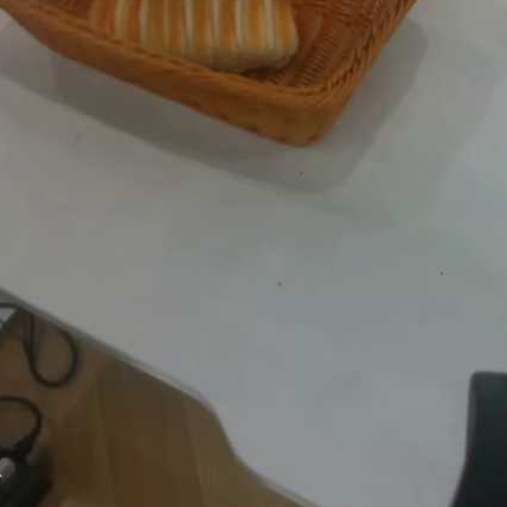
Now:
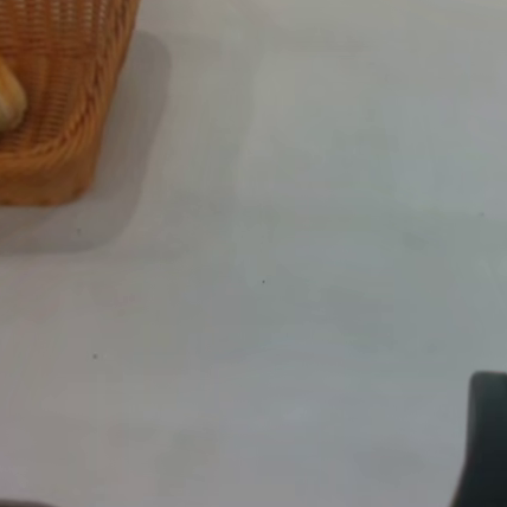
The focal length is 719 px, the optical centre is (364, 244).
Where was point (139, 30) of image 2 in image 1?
[408, 16]
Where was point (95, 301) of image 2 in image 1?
[294, 238]
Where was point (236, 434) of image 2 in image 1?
[376, 399]
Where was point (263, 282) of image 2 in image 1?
[443, 274]
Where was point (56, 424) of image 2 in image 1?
[230, 329]
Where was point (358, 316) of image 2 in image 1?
out of view
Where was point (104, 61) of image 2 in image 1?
[378, 31]
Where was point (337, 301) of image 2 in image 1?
[506, 316]
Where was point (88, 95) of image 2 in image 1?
[356, 56]
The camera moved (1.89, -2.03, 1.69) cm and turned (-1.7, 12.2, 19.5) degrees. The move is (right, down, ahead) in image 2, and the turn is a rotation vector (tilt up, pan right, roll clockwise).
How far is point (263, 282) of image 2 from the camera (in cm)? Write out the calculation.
Match in image 1: (443, 274)
Lens distortion: small
Corrected for the turn = (443, 274) rotated by (1.7, -12.2, -19.5) degrees = (294, 251)
Parallax in x = 294 − 263 = 31 px
Pixels from centre = 294 − 364 = -70 px
Depth = (focal length × move right − pixels from centre × move ahead) / parallax = (719 × 1.89 − (-70) × 1.69) / 31 = (1358.91 − (-118.3)) / 31 = 1477.21 / 31 = 47.7 cm
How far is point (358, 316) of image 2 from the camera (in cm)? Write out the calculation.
Match in image 1: out of view, so can't triangulate
Estimated depth ≈ 46.3 cm
